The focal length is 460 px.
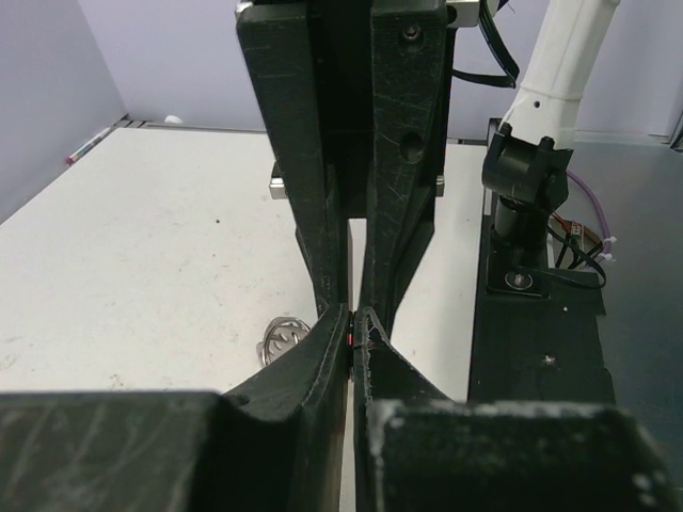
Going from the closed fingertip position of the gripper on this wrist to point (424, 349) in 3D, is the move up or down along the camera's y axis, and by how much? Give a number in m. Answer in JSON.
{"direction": "down", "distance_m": 0.079}

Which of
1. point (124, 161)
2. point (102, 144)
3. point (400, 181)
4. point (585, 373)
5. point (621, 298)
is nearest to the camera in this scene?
point (400, 181)

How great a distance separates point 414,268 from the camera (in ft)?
0.56

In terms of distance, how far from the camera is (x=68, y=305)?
0.58 m

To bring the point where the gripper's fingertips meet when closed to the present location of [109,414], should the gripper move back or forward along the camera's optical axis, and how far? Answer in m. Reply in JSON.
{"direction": "back", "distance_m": 0.115}

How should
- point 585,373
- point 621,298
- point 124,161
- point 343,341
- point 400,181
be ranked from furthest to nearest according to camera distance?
1. point 124,161
2. point 621,298
3. point 585,373
4. point 400,181
5. point 343,341

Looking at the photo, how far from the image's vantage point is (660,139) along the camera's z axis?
0.71 meters

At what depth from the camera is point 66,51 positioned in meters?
0.85

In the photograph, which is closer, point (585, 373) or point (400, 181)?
point (400, 181)

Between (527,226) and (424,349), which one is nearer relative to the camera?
(424,349)

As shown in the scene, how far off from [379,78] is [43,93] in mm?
880

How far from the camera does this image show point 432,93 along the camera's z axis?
143 mm

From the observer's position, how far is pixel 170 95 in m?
0.94

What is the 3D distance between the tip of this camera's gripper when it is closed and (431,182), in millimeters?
53

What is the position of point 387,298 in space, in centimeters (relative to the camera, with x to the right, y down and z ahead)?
(1.7, 1.5, 16.3)

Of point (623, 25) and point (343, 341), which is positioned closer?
point (343, 341)

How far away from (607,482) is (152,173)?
846 millimetres

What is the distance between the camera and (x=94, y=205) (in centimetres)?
73.7

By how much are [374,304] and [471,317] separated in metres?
0.37

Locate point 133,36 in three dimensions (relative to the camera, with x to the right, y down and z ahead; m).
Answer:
(-0.383, -0.405, 0.876)

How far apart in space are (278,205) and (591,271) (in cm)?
42.9

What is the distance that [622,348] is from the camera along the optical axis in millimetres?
447

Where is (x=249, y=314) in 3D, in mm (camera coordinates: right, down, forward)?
(-105, 67, 537)

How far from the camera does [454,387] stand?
441 millimetres

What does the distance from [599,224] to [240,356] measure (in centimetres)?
47.6

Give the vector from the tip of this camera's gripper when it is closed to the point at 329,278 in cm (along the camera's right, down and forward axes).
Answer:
(-0.8, -1.1, 1.7)

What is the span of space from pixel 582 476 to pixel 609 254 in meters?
0.59
